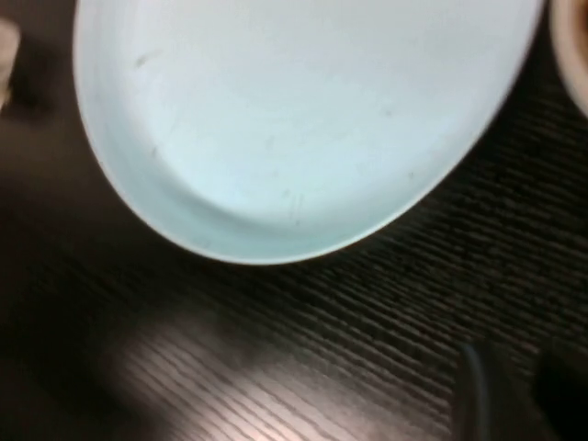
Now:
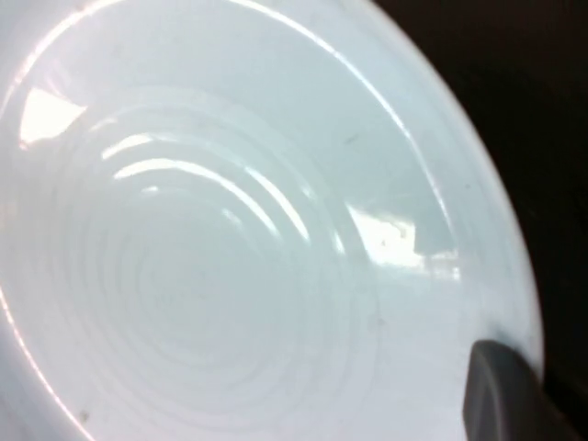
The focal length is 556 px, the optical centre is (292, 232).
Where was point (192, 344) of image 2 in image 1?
out of view
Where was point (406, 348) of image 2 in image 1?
out of view
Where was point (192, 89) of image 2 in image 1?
out of view
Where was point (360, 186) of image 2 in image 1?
out of view
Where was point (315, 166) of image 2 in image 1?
out of view
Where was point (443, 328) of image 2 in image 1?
out of view
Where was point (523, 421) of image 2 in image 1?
on the gripper
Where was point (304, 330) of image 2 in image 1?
out of view
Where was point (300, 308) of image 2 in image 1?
out of view
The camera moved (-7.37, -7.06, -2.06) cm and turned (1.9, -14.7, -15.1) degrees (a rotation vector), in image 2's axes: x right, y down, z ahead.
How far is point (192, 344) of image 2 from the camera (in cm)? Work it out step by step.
Match in image 1: out of view, so can't triangulate
Estimated depth ≈ 16.3 cm
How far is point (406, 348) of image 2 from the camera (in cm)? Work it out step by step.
Match in image 1: out of view, so can't triangulate
Estimated depth ≈ 13.0 cm
